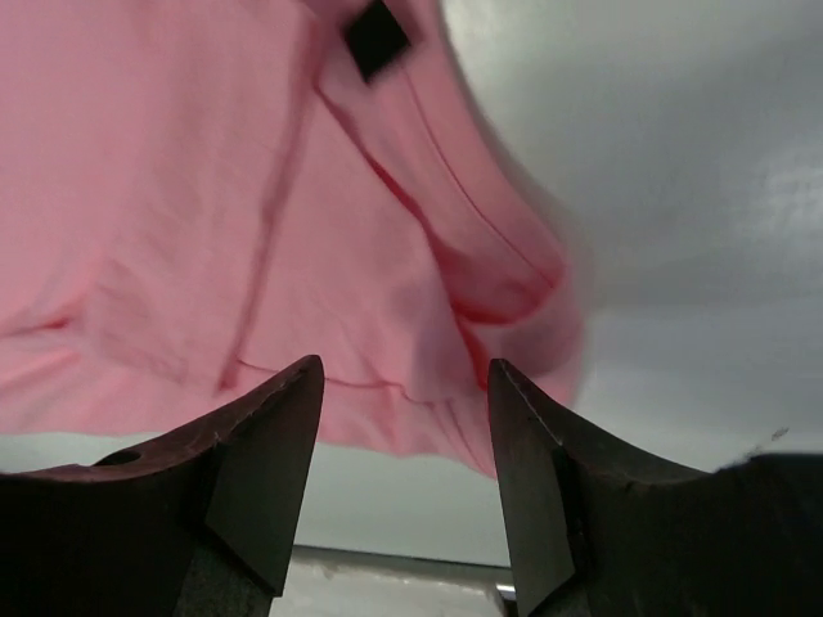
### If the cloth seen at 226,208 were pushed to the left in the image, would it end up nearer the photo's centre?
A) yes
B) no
B) no

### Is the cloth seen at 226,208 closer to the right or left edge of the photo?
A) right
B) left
B) left

